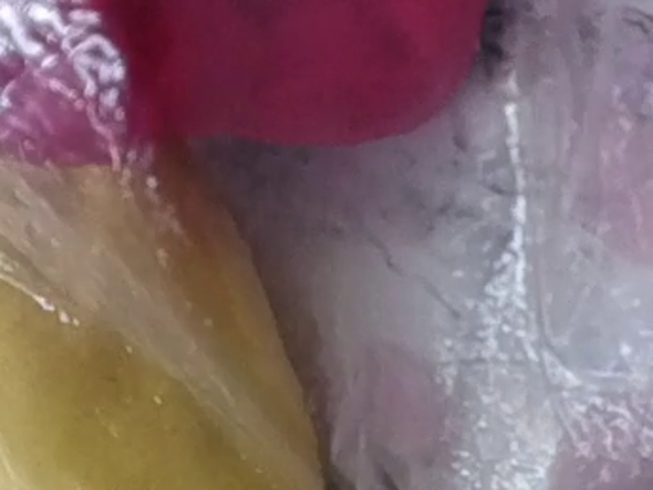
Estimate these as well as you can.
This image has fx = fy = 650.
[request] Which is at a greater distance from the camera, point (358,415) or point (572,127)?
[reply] point (358,415)
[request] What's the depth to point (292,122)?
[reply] 75 mm
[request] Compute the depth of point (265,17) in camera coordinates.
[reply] 69 mm
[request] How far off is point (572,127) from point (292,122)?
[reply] 33 mm
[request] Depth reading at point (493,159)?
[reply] 80 mm
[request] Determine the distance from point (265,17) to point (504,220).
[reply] 38 mm
